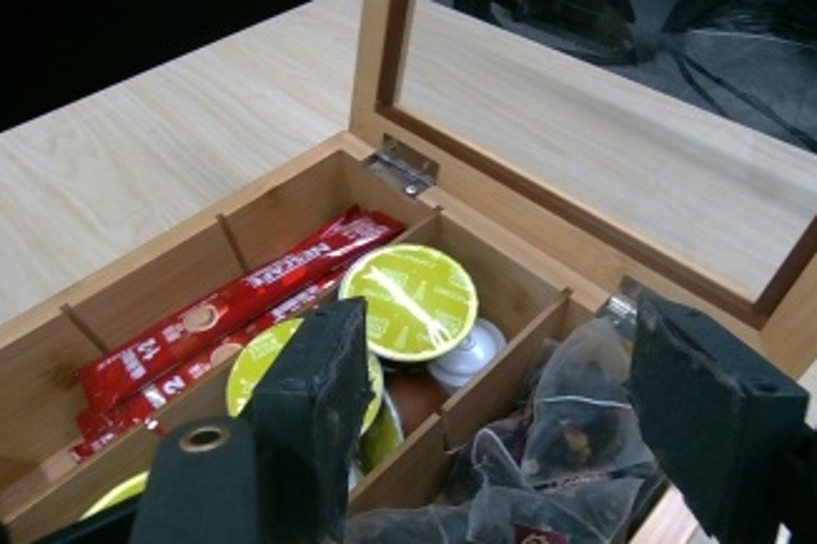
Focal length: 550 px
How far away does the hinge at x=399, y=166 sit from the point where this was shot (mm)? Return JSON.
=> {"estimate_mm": 260}
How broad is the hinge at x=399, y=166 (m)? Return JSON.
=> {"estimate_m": 0.019}
